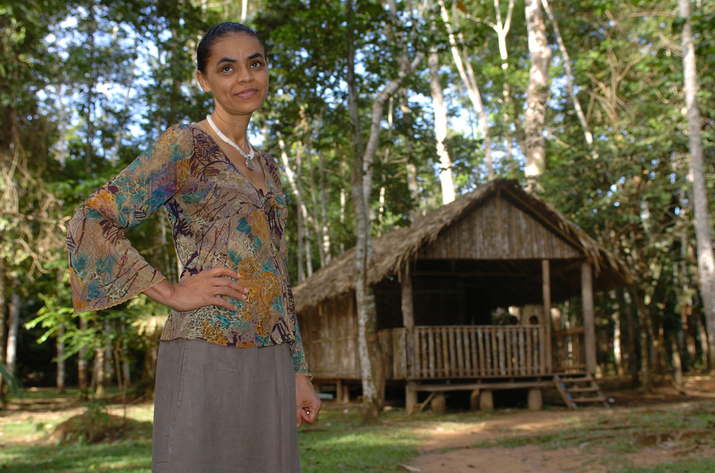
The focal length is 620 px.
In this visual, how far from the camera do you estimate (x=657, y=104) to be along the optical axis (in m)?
16.2

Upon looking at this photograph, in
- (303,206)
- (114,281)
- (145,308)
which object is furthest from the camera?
(303,206)

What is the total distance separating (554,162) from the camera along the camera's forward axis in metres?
23.7

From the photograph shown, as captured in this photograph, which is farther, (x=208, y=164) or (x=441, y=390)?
(x=441, y=390)

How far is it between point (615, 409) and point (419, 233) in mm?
4499

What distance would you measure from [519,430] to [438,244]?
3781 mm

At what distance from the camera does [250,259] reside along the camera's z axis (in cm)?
157

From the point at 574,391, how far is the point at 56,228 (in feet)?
32.2

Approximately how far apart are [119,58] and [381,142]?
563 cm

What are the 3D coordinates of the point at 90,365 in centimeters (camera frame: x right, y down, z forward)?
(-1078, 520, 2514)

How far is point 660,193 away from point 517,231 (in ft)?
14.5

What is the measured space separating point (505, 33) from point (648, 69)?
6.08 metres

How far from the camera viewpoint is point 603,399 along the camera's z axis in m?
11.4

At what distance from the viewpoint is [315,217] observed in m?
22.1

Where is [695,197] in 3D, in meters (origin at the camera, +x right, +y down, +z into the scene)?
(6.15, -0.72, 11.33)

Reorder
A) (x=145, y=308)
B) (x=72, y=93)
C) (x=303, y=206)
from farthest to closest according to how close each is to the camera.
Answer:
1. (x=303, y=206)
2. (x=72, y=93)
3. (x=145, y=308)

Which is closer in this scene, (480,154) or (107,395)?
(107,395)

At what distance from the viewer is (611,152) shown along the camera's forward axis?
14.4 metres

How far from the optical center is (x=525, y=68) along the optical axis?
22188 mm

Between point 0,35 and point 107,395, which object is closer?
point 0,35

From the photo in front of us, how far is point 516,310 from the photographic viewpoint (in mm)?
25812

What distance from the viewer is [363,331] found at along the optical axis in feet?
32.1

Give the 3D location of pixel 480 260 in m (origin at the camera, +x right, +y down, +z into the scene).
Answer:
(2.79, 0.55, 14.10)
